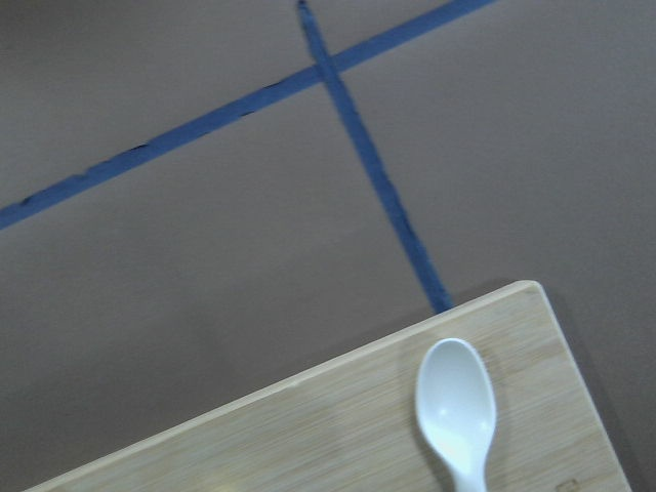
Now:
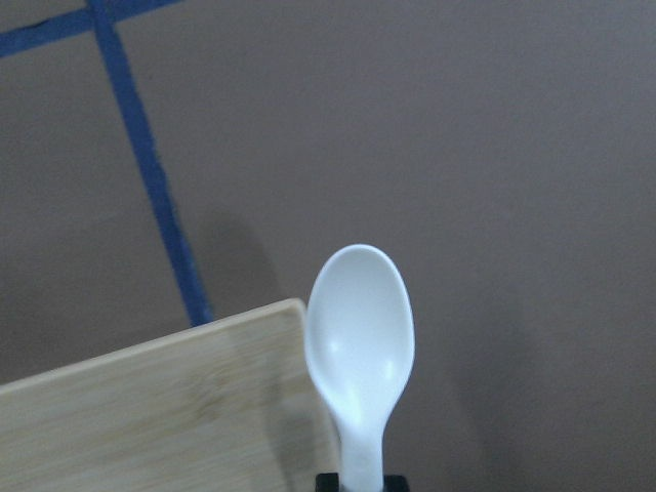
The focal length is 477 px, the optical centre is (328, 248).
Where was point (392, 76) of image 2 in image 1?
[572, 84]
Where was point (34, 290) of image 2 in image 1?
[303, 297]
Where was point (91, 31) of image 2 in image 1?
[321, 82]
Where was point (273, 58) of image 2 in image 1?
[470, 83]
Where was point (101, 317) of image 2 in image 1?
[361, 313]
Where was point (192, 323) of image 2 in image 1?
[435, 311]
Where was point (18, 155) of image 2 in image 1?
[277, 188]
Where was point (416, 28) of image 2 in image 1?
[587, 41]
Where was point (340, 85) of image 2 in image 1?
[530, 97]
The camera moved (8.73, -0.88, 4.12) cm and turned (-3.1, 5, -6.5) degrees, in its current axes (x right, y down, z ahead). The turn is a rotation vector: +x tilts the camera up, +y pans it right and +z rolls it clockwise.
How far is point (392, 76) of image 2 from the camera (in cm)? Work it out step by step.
Same point in image 1: (572, 84)
Lens distortion: small
Without the rotation = (572, 84) rotated by (3.1, -5, 6.5) degrees = (543, 88)
Shift in x = 543 - 392 = 151 px
Pixels from centre = 543 - 328 = 215 px
Depth = (focal length * move right - pixels from centre * move ahead) / shift = (477 * 8.73 - 215 * 4.12) / 151 = (4164.21 - 885.8) / 151 = 3278.41 / 151 = 21.7 cm
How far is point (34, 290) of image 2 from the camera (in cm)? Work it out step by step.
Same point in image 1: (303, 297)
Lens distortion: small
Without the rotation = (303, 297) rotated by (3.1, -5, 6.5) degrees = (257, 266)
Shift in x = 257 - 34 = 223 px
Pixels from centre = 257 - 328 = -71 px
Depth = (focal length * move right - pixels from centre * move ahead) / shift = (477 * 8.73 - (-71) * 4.12) / 223 = (4164.21 - (-292.52)) / 223 = 4456.73 / 223 = 20.0 cm
